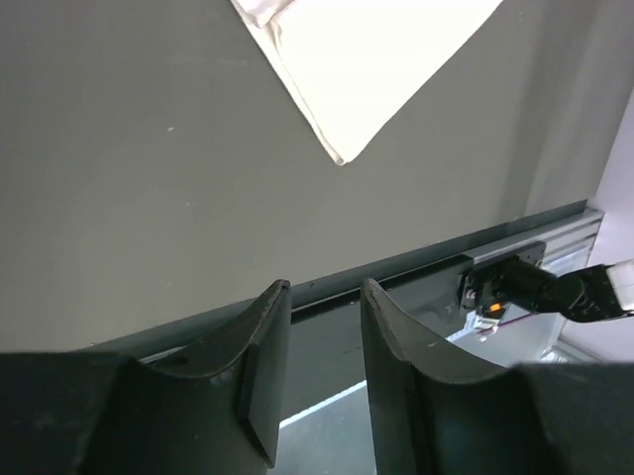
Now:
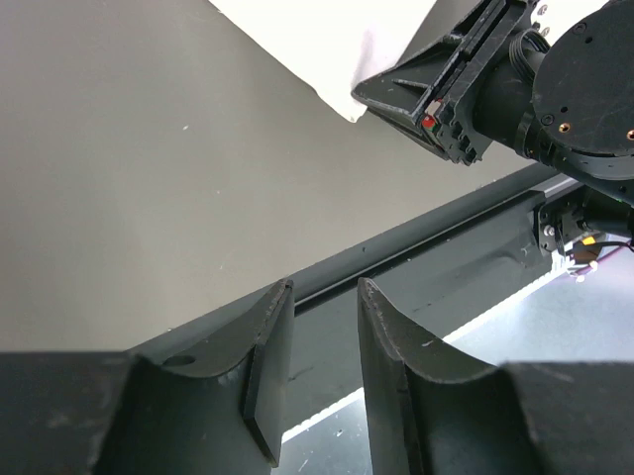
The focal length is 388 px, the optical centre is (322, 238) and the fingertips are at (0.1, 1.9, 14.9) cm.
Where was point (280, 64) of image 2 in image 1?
[283, 89]
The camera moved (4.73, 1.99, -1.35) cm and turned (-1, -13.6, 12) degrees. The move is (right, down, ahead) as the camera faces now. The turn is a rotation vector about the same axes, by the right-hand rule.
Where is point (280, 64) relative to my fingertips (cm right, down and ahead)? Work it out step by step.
In image 1: (283, 89)
Lens distortion: small
Corrected for the turn = (283, 89) rotated by (1, 13.6, -12) degrees = (344, 84)
Parallax in x = 344 - 280 = 64 px
Pixels from centre = 344 - 322 = 22 px
Depth = (focal length * move right - pixels from centre * move ahead) / parallax = (388 * 4.73 - 22 * (-1.35)) / 64 = (1835.24 - (-29.7)) / 64 = 1864.94 / 64 = 29.1 cm
Right of the camera = (x - centre x) * depth / focal length = (280 - 322) * 29.1 / 388 = -3.1 cm
Down from the camera = (y - centre y) * depth / focal length = (64 - 238) * 29.1 / 388 = -13.1 cm
From the fingertips = (right, down, depth) - fingertips = (-3.1, -13.1, 29.1) - (0.1, 1.9, 14.9) = (-3.2, -15.0, 14.2) cm
Would the fingertips close on that exact spot? no
